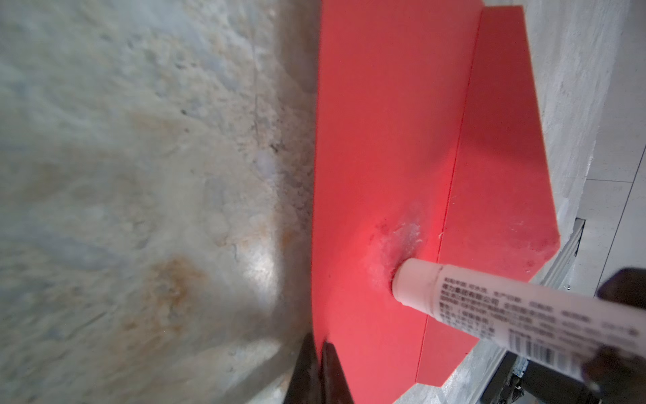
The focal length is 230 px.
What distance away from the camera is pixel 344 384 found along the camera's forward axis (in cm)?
6.8

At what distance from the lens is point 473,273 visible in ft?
0.31

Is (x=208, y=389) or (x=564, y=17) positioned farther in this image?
(x=564, y=17)

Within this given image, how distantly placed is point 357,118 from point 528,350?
9.5cm

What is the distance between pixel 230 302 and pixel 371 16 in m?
0.10

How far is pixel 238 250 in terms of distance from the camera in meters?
0.07

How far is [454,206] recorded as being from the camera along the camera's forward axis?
129mm

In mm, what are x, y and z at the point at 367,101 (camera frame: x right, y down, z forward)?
(19, -37, 78)

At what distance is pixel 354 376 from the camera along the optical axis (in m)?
0.12

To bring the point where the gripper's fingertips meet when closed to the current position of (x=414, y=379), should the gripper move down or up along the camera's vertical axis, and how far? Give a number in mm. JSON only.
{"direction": "down", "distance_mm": 58}

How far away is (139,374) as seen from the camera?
62mm

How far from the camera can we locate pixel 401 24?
0.08 metres

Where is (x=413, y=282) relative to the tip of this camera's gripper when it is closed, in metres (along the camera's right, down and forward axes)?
(0.049, -0.021, 0.013)

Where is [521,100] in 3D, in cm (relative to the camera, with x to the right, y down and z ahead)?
(10.0, -5.1, 10.7)

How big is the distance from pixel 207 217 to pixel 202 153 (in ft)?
0.05

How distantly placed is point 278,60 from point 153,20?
1.12 inches

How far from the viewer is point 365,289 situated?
10.5cm

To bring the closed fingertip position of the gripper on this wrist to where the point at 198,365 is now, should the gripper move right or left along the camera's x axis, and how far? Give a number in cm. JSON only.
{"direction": "left", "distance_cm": 3.5}

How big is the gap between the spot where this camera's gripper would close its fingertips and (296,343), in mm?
6

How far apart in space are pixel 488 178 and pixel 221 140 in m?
0.13

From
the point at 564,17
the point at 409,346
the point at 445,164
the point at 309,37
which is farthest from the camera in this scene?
the point at 564,17

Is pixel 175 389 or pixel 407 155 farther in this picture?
pixel 407 155

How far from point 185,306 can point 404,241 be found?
0.10 m

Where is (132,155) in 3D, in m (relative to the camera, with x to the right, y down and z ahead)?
(-0.041, -0.013, 0.051)

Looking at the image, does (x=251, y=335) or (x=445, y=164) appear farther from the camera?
(x=445, y=164)

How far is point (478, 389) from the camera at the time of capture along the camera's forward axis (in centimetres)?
27.5

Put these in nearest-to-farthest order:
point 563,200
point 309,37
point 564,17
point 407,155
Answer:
point 309,37 → point 407,155 → point 564,17 → point 563,200
